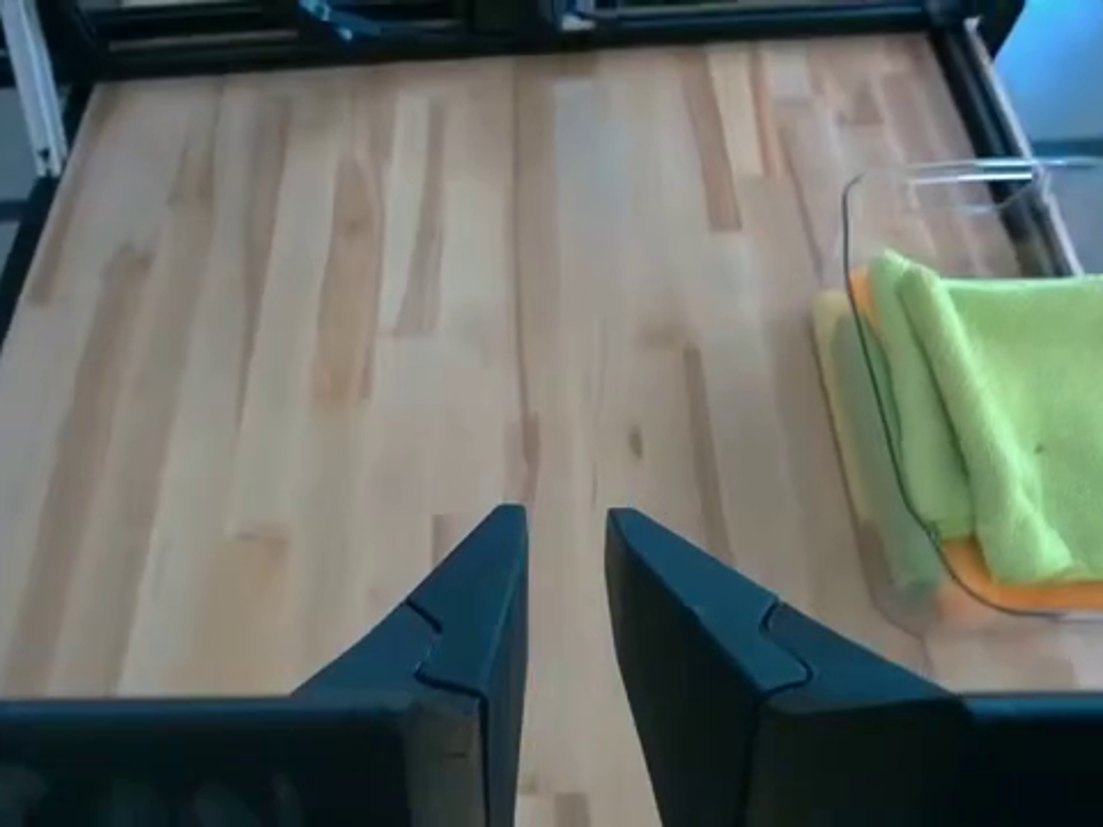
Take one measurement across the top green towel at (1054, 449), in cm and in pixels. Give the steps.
Actual span ~ 15.6 cm
Edges: (1026, 281), (1076, 581)
Span in the image = sqrt((1076 - 1026)**2 + (581 - 281)**2) = 304 px
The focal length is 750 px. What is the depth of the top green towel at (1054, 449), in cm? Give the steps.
Depth = focal length * actual span / span in the image = 750 * 15.6 / 304 = 38.5 cm
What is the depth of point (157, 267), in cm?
55.7
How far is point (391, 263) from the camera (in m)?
0.546
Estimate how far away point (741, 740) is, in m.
0.064
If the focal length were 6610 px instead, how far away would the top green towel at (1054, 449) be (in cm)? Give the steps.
Depth = focal length * actual span / span in the image = 6610 * 15.6 / 304 = 339.2 cm
